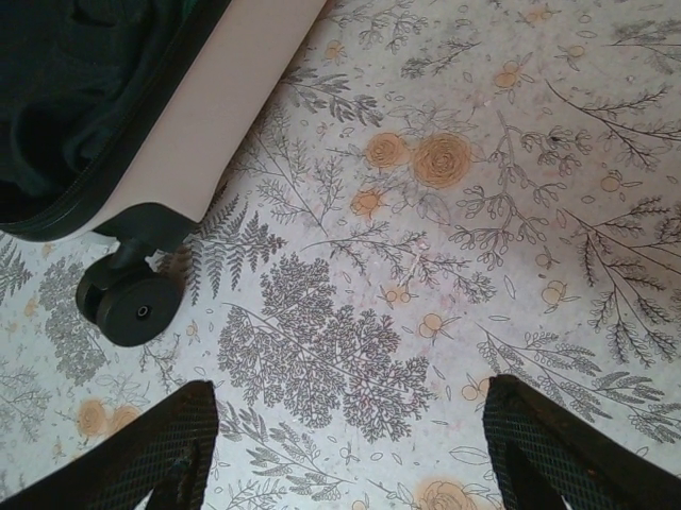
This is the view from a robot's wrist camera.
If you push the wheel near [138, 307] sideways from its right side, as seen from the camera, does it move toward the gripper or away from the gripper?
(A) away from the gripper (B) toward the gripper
A
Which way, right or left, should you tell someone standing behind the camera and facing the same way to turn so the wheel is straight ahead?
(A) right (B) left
B
